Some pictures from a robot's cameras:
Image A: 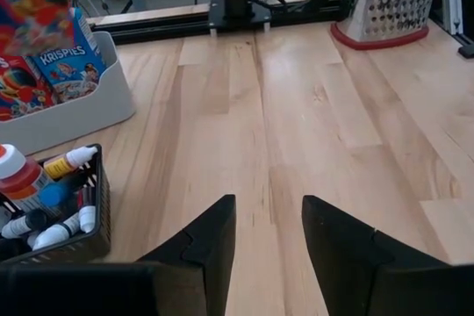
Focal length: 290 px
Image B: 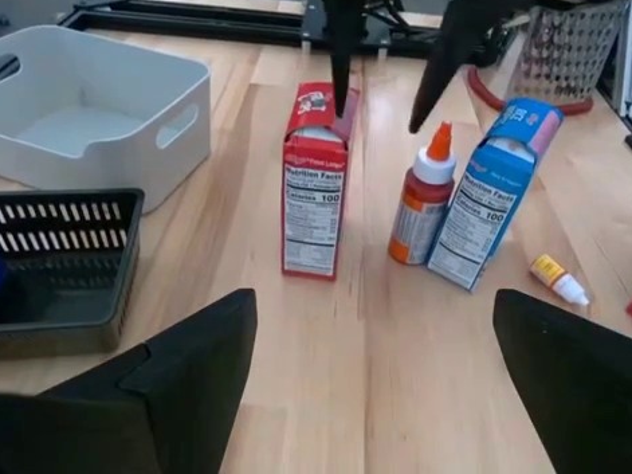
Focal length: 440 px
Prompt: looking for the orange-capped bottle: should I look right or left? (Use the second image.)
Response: Right.

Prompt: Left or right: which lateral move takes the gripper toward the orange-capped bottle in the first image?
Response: Left.

